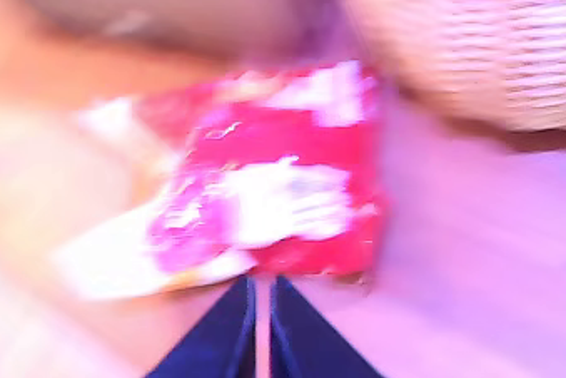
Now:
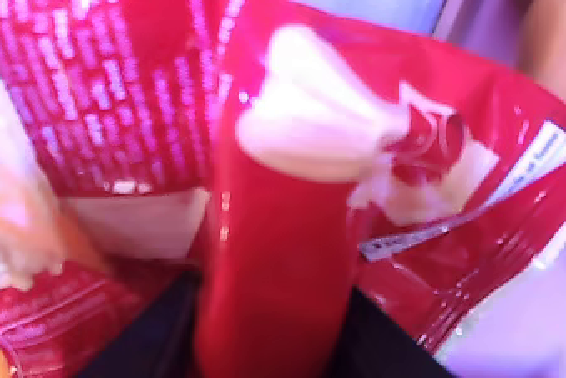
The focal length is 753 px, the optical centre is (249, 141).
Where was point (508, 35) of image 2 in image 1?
out of view
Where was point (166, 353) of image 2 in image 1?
on the gripper
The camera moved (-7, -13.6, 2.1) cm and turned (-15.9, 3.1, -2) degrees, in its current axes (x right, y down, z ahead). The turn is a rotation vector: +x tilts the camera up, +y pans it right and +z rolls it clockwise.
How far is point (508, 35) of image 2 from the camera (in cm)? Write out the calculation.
In image 1: out of view, so can't triangulate
Estimated depth ≈ 32.6 cm
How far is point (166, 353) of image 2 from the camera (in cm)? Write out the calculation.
In image 1: it moves with the camera, so can't triangulate
Estimated depth ≈ 10.0 cm
